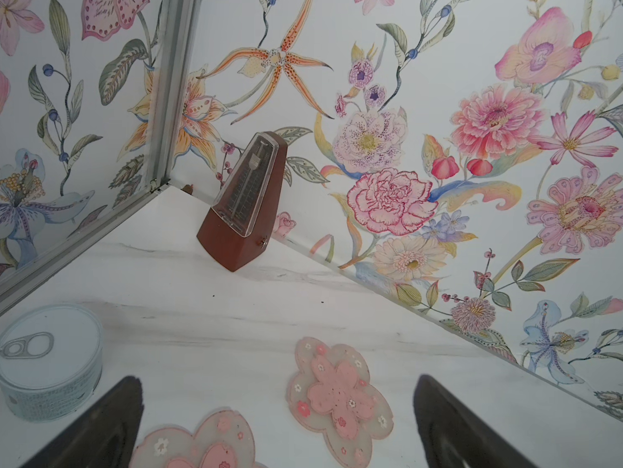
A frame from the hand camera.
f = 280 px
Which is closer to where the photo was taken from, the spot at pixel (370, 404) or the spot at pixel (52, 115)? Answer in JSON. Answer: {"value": "spot at pixel (52, 115)"}
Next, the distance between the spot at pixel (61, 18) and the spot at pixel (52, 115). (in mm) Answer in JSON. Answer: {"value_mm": 97}
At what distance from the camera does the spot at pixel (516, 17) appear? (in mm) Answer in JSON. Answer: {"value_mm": 416}
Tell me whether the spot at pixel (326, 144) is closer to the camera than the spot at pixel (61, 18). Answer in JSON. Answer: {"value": false}
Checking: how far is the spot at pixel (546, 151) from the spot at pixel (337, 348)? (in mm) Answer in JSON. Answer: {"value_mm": 442}
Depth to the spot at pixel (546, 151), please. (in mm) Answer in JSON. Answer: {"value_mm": 494}
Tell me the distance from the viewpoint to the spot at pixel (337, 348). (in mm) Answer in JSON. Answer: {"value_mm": 441}
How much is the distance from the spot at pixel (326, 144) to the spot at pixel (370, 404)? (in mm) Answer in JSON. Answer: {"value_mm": 394}
